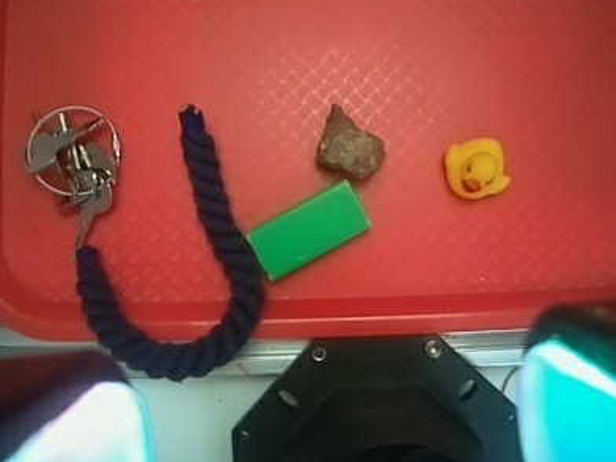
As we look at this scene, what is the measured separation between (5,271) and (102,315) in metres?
0.067

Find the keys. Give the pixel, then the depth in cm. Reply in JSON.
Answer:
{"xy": [74, 157], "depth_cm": 29.3}

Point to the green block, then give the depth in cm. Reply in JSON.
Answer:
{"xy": [310, 231], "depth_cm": 28.4}

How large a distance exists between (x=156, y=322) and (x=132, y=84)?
0.446ft

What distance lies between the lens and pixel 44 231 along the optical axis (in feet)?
0.984

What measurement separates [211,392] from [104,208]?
0.394 ft

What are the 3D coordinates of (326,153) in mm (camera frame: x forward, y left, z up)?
(282, -10, 42)

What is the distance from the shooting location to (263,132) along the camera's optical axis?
295 mm

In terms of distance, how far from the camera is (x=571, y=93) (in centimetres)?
28.9

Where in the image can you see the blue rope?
(241, 283)

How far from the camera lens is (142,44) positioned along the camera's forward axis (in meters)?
0.297

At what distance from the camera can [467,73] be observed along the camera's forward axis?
291 millimetres

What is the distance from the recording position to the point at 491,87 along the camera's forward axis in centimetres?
29.0

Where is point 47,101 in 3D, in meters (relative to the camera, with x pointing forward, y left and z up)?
(0.299, 0.151, 0.075)

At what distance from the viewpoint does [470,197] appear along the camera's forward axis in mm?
288

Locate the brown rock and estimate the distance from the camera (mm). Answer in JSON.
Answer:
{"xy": [351, 145], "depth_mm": 280}

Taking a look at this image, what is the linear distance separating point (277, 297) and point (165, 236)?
0.236 ft

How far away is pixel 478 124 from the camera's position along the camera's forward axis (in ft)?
0.954

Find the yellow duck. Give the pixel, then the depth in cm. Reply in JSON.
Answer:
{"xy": [476, 168], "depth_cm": 28.2}
